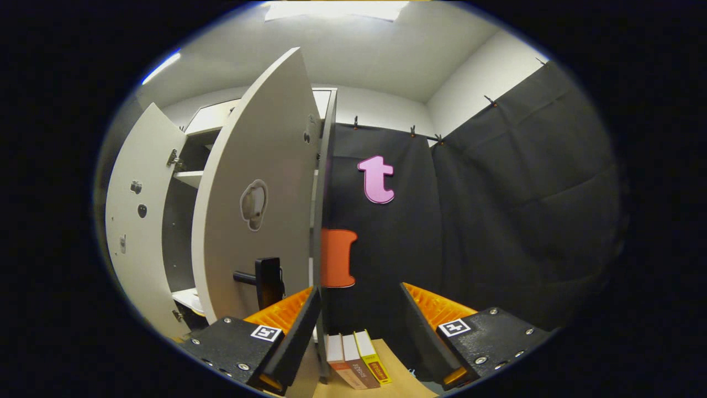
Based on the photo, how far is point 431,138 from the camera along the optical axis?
1052 millimetres

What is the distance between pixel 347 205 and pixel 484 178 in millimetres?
671

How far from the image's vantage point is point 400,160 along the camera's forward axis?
955mm

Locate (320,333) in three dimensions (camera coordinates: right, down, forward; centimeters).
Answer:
(-7.4, 32.3, 27.9)

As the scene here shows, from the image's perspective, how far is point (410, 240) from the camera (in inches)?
31.69

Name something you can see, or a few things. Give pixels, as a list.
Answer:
- door handle (265, 281)

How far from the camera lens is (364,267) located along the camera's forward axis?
755 millimetres

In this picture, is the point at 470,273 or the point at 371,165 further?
the point at 371,165

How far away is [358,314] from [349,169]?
2.679 ft

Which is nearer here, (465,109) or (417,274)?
(417,274)

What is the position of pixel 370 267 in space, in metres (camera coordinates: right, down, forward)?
(0.075, 0.335, 0.756)

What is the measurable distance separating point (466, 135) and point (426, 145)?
303 mm

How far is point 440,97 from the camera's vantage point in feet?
4.718

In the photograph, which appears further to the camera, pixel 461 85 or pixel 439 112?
pixel 439 112

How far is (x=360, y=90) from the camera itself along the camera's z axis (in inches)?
65.78

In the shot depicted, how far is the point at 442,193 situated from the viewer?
0.897 meters

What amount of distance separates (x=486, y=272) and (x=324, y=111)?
0.875 m

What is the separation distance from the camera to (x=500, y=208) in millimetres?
537
